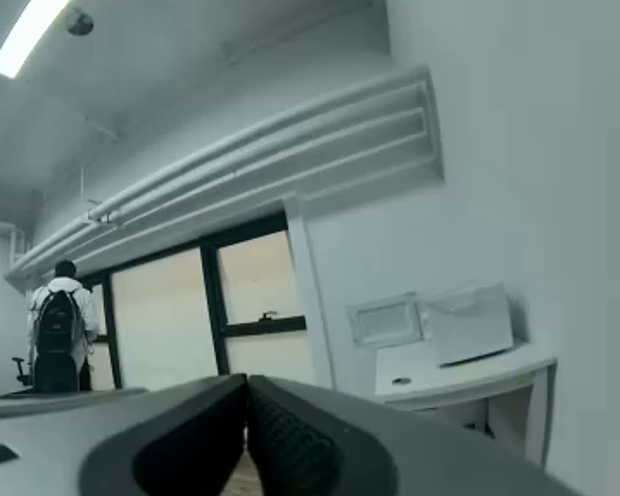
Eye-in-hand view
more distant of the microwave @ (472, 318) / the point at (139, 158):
the point at (139, 158)
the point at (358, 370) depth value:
1.59 m
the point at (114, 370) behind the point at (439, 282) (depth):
0.93 m
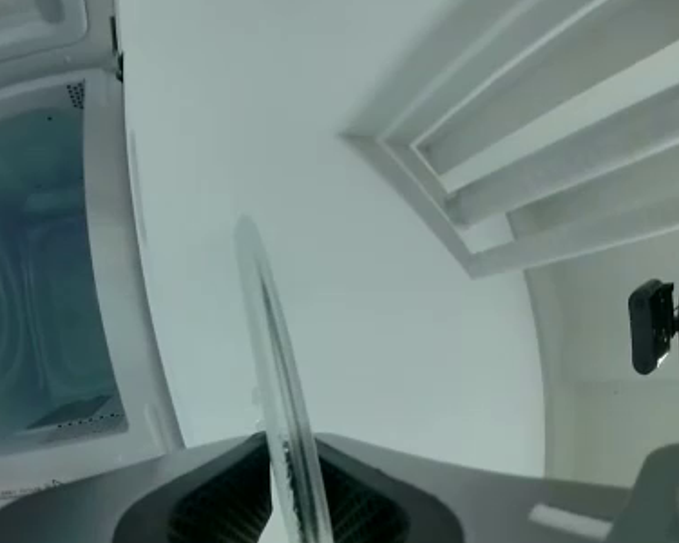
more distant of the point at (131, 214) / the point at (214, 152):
the point at (214, 152)
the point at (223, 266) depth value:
0.52 m
